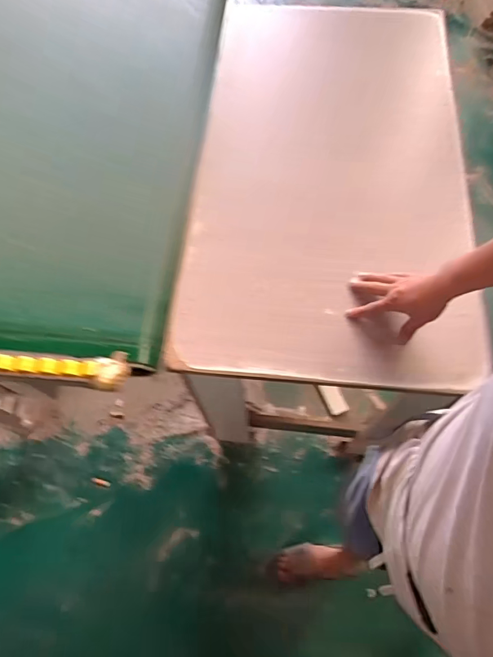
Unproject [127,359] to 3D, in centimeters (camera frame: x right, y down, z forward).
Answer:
(-20.1, 5.2, 74.3)

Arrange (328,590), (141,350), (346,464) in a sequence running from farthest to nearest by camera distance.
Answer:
(346,464), (328,590), (141,350)

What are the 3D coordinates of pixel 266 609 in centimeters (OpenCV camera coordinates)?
(6.0, 83.0, 130.6)

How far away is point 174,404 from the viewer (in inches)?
61.23

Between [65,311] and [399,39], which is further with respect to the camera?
[399,39]

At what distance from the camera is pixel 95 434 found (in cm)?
152.6

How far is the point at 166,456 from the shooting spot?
1.49 metres

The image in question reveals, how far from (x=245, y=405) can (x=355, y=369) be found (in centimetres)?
81.3

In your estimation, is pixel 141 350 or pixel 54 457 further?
pixel 54 457

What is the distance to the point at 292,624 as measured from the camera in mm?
1297

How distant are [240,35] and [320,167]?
0.40 metres

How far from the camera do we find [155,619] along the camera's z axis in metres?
1.27

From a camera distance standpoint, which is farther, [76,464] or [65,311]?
[76,464]

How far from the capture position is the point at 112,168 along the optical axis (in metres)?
0.87

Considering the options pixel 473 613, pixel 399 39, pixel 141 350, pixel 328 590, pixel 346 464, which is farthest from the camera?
pixel 346 464

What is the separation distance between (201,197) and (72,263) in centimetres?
30.1

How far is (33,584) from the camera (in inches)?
52.00

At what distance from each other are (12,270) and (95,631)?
1.05m

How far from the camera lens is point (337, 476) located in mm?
1448

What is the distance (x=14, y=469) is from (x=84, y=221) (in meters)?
1.03

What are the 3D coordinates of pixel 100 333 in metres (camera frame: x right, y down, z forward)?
(-0.253, 0.009, 0.766)

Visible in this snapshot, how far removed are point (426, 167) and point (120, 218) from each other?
0.69 metres

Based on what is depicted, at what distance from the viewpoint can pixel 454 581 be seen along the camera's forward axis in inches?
15.38
